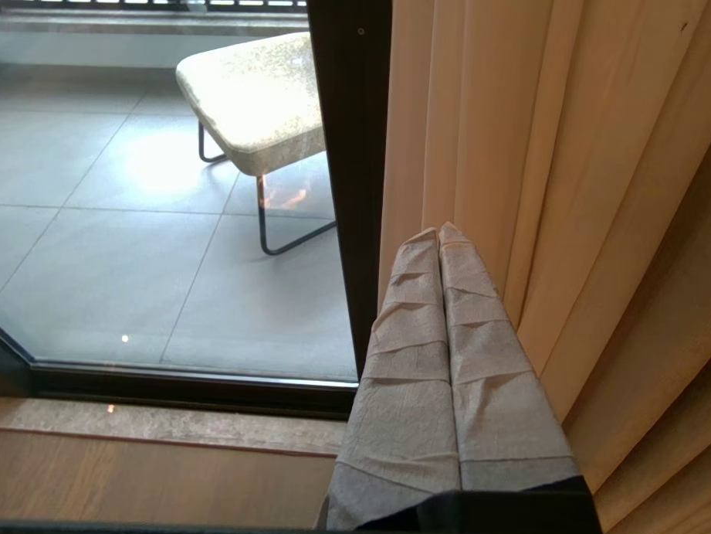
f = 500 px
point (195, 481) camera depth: 1160 millimeters.
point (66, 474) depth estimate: 1187 millimeters.
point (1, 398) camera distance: 1303 millimeters.
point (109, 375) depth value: 1264 millimeters.
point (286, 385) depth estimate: 1194 millimeters.
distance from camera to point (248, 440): 1182 millimeters.
